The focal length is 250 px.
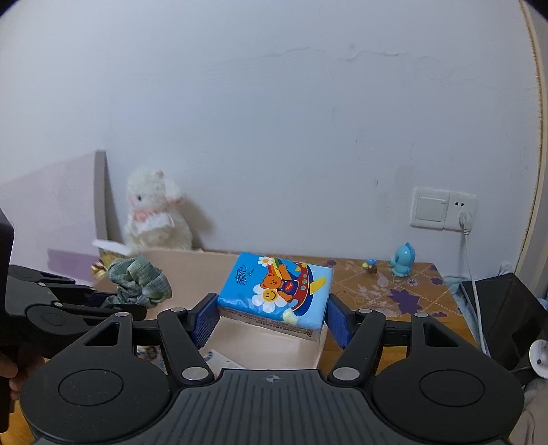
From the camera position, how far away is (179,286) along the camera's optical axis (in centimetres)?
39.1

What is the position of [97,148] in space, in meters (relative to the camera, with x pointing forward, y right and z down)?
(0.580, -0.514, -0.268)

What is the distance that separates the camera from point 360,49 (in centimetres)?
38.6

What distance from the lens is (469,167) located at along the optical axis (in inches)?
17.06

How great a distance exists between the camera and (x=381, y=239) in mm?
546

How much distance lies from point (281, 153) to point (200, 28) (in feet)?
1.19

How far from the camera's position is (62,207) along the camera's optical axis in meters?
0.60

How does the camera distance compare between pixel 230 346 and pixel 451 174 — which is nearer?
pixel 230 346

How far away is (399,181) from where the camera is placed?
0.49 metres

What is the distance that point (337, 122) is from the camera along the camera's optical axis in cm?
46.3

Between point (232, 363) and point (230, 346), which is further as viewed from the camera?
point (230, 346)

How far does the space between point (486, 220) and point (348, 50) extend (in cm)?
50.7

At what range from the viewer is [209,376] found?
57 millimetres

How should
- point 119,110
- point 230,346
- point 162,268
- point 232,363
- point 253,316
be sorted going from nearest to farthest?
point 253,316 → point 232,363 → point 230,346 → point 162,268 → point 119,110

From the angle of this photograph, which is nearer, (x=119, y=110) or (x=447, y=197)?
(x=447, y=197)

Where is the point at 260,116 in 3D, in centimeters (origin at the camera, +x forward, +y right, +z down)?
(48.7, -2.7, -25.6)

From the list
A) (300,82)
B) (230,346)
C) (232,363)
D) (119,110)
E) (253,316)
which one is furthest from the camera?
(119,110)

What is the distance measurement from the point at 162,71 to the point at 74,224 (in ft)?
1.66

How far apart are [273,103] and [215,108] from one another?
129 millimetres

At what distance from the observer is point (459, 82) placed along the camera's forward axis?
0.36 meters

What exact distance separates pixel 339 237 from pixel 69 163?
2.652 ft

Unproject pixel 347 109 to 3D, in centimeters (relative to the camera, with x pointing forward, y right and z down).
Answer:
(44.9, 14.8, -26.1)

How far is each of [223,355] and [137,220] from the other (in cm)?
35.5
